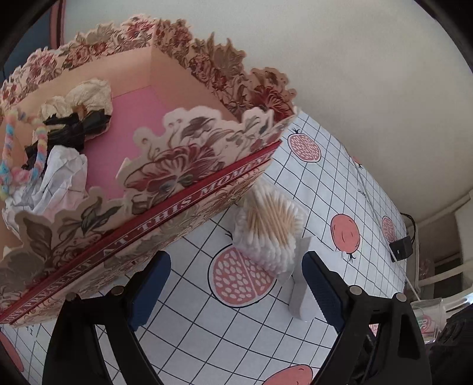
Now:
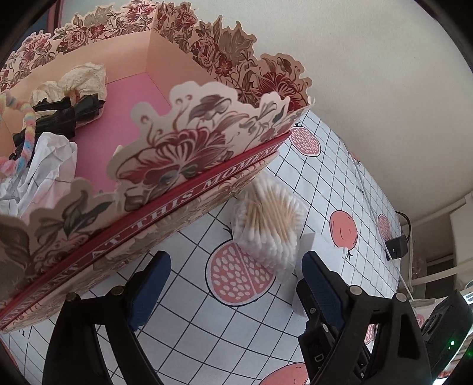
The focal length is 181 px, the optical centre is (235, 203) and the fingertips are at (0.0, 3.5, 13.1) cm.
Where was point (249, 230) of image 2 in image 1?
[248, 235]
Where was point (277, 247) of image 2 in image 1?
[275, 250]
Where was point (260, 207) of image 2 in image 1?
[259, 213]
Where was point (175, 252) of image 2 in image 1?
[179, 256]
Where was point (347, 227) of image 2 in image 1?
[349, 230]
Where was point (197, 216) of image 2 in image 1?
[199, 221]
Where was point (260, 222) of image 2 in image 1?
[258, 227]
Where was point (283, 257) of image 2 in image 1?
[281, 260]
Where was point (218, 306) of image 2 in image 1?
[220, 307]
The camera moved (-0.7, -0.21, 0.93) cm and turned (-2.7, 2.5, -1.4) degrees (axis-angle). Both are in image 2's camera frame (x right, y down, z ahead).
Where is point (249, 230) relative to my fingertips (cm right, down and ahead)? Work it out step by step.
Same point in image 1: (248, 235)
Lens distortion: small
Without the rotation = (248, 235) rotated by (2.7, -2.5, 1.4) degrees = (239, 226)
Parallax in x = 239 - 249 = -10 px
Pixels from centre = 239 - 235 = 4 px
Depth = (focal length × move right - pixels from centre × move ahead) / parallax = (181 × (-0.7) - 4 × 0.93) / (-10) = (-126.7 - 3.72) / (-10) = -130.42 / (-10) = 13.0 cm
Right of the camera = (x - centre x) × depth / focal length = (249 - 235) × 13.0 / 181 = 1.0 cm
Down from the camera = (y - centre y) × depth / focal length = (230 - 203) × 13.0 / 181 = 1.9 cm
From the fingertips = (right, down, depth) - fingertips = (1.0, 1.9, 13.0) - (0.0, 3.5, 13.1) = (1.0, -1.6, -0.1) cm
Between the fingers? maybe
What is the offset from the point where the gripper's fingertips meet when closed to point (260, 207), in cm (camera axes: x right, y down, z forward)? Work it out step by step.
Same point in image 1: (259, 213)
Lens distortion: small
Without the rotation = (259, 213) rotated by (2.7, -2.5, 1.4) degrees = (251, 205)
Parallax in x = 251 - 260 = -9 px, too small to triangulate
Depth ≈ 14.7 cm
Right of the camera = (x - centre x) × depth / focal length = (260 - 235) × 14.7 / 181 = 2.0 cm
Down from the camera = (y - centre y) × depth / focal length = (207 - 203) × 14.7 / 181 = 0.3 cm
From the fingertips = (right, down, depth) - fingertips = (2.0, 0.3, 14.7) - (0.0, 3.5, 13.1) = (2.0, -3.2, 1.6) cm
Between the fingers? no
